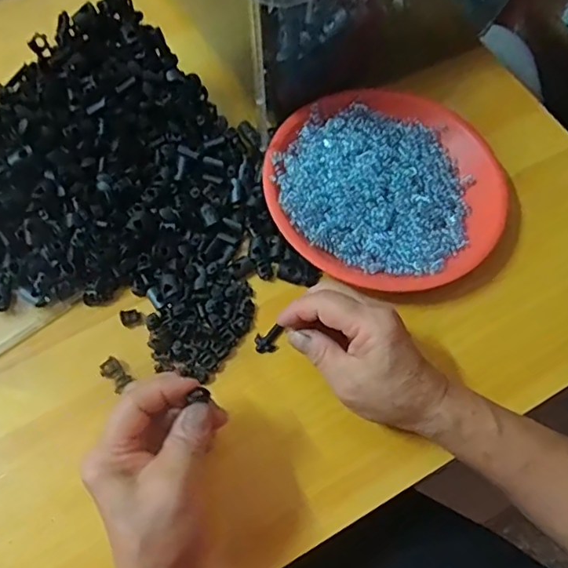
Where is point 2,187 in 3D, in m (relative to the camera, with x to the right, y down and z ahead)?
(-0.213, -0.071, 0.410)

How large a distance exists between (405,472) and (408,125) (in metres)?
0.290

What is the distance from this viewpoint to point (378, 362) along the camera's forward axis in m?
0.333

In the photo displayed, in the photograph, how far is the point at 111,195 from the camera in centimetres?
41.6

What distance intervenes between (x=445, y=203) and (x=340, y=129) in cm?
10.6

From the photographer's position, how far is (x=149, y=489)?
0.889 ft

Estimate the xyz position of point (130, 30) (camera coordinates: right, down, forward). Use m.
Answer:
(-0.123, -0.198, 0.449)

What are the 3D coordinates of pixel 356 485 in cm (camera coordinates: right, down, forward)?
(4.9, 13.9, 36.0)

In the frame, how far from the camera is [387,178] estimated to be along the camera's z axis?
45.3 centimetres

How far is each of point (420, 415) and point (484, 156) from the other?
0.252 metres

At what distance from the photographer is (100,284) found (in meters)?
0.406

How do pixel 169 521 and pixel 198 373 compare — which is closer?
pixel 169 521

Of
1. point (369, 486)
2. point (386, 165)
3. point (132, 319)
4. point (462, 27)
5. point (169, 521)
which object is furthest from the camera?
point (462, 27)

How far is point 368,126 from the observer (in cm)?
47.5

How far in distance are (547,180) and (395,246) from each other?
7.99 inches

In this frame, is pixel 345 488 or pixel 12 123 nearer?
pixel 345 488

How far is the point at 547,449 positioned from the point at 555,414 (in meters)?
0.559

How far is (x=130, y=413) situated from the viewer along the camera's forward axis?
0.286 meters

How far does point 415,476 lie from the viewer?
358mm

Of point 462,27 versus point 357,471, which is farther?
point 462,27

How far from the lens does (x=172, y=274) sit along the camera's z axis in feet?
1.354

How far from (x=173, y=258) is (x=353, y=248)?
14.1 centimetres

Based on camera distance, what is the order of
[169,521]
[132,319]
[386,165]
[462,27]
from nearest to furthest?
1. [169,521]
2. [132,319]
3. [386,165]
4. [462,27]
